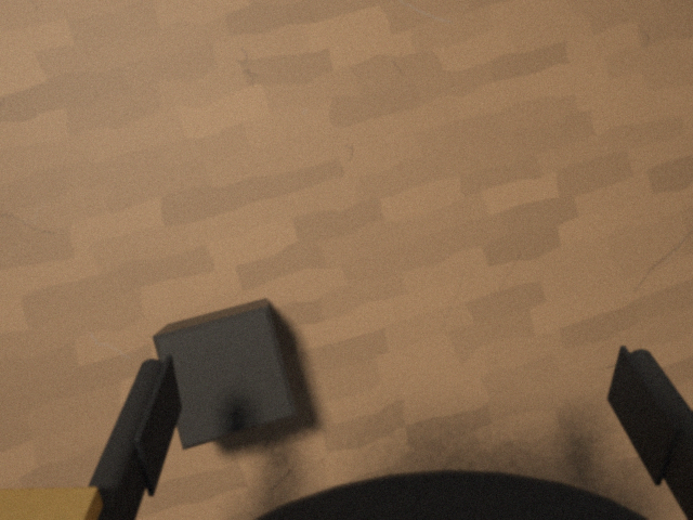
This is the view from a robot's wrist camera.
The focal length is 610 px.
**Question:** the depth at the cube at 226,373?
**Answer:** Around 0.163 m.

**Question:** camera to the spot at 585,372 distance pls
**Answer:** Somewhere near 0.212 m.

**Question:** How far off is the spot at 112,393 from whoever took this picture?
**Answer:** 0.189 m.

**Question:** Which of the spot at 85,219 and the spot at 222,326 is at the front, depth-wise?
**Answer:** The spot at 222,326 is closer.

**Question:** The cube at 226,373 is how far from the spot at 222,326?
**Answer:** That's roughly 0.013 m.

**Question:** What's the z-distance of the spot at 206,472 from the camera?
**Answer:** Approximately 0.193 m.

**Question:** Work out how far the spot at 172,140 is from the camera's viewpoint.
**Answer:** I'd estimate 0.191 m.

